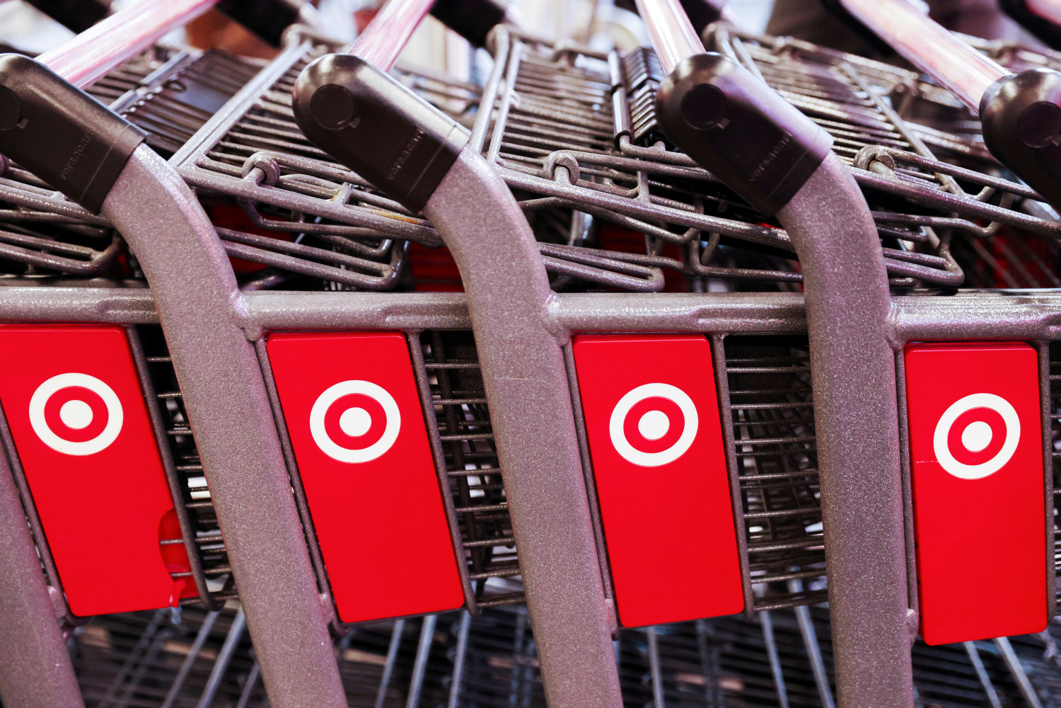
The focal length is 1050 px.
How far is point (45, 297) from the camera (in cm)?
65.5
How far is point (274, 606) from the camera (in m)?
0.685
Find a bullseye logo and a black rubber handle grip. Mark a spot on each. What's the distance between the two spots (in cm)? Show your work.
Bullseye logo: pixel (76, 414), depth ≈ 68.1 cm
Black rubber handle grip: pixel (740, 129), depth ≈ 56.4 cm
Offset in the image plane ≈ 43.7 cm
Depth offset = 68.1 - 56.4 = 11.7 cm
Distance = √(offset in the image plane² + depth offset²) = √(43.7² + 11.7²) = 45.2 cm
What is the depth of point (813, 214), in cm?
59.8
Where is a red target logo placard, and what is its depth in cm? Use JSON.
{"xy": [977, 488], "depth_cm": 67.2}
